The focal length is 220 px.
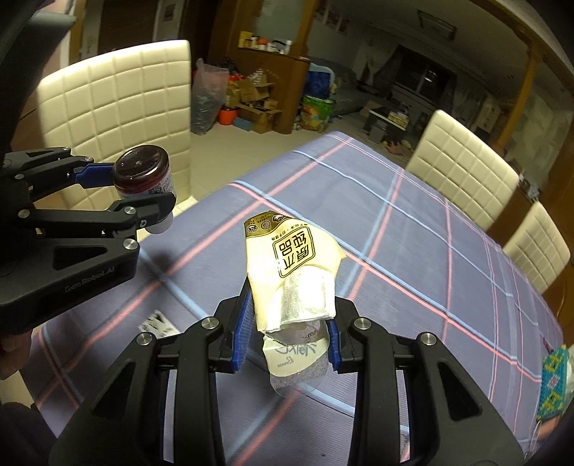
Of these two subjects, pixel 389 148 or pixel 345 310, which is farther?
pixel 389 148

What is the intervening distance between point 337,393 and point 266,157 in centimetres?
186.7

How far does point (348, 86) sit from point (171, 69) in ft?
16.128

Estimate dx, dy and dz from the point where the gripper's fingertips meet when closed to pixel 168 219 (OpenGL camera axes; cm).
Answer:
(-9.4, 4.4, -2.7)

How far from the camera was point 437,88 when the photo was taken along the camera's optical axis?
12.168 feet

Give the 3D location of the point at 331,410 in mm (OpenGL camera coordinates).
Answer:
(39, -156, -141)

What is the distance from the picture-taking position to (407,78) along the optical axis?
4.035 meters

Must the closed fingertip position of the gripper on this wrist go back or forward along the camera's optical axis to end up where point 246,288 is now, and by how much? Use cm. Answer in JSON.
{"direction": "back", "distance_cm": 2.5}

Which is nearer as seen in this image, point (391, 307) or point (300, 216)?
point (391, 307)

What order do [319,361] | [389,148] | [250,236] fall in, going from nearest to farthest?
[319,361], [250,236], [389,148]

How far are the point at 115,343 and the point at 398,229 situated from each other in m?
0.399

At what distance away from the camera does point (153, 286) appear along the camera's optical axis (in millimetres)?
180

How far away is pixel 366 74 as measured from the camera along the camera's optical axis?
14.468 feet

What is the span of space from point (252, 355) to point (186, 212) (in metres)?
0.182

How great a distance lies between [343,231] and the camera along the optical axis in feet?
0.959

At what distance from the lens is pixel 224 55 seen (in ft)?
6.085

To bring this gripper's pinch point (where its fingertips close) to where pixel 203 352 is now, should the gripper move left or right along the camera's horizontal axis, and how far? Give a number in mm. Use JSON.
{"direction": "left", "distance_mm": 28}

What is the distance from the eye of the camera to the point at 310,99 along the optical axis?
7.283 feet

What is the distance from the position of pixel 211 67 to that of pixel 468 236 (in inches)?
91.35

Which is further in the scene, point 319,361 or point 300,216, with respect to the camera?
point 300,216

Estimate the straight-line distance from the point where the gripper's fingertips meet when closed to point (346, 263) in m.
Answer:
0.145

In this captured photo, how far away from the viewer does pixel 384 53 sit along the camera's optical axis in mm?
3798

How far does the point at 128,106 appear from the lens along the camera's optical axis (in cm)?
34.3

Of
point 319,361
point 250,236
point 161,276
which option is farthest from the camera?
point 161,276

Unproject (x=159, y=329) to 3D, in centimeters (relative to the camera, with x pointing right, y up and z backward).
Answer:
(-11.1, -8.7, -15.6)

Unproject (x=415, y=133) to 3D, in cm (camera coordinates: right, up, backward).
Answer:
(301.9, 226.1, -418.6)

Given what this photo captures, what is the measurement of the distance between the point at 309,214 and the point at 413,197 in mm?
273
